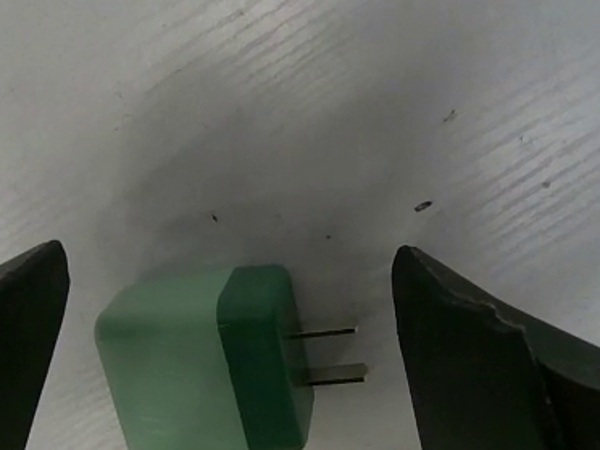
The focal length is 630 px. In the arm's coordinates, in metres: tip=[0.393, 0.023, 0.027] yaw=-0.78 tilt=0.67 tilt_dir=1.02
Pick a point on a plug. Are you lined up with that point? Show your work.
Plug: pixel (210, 376)
Going straight down, the gripper lands at: (239, 244)
Error right in the picture ≈ -0.001 m
Error up in the picture ≈ -0.023 m
Picture right, in the arm's axes = (cos(yaw), sin(yaw)) = (cos(-0.78), sin(-0.78)) = (0.711, -0.703)
Picture up, in the arm's axes = (-sin(yaw), cos(yaw)) = (0.703, 0.711)
Move = error right × picture right + error up × picture up = -0.001 × (0.711, -0.703) + (-0.023) × (0.703, 0.711) = (-0.017, -0.016) m
Goal = tip + move = (0.393, 0.023) + (-0.017, -0.016) = (0.376, 0.007) m
Distance to move = √((-0.017)² + (-0.016)²) = 0.023 m
Lined up (within 0.02 m)? 0.023 ≥ 0.02, so no
